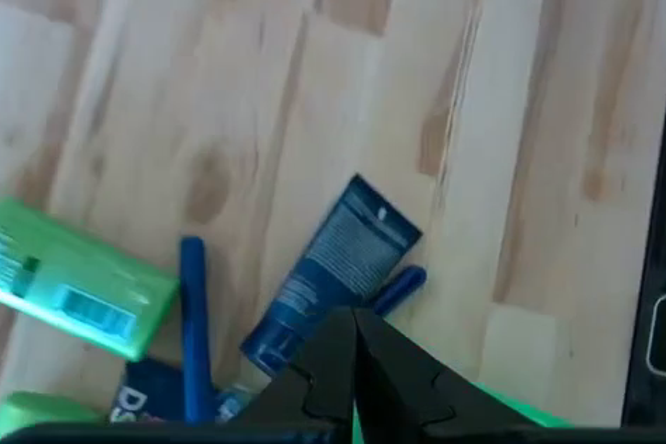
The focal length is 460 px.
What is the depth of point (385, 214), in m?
0.23
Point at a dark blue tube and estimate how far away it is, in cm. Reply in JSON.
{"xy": [332, 274], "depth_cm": 20.7}
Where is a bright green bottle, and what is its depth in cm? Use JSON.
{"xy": [45, 274], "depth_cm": 17.6}
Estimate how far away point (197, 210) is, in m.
0.21
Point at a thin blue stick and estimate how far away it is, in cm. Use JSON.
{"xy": [194, 326], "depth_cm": 19.4}
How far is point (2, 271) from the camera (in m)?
0.17
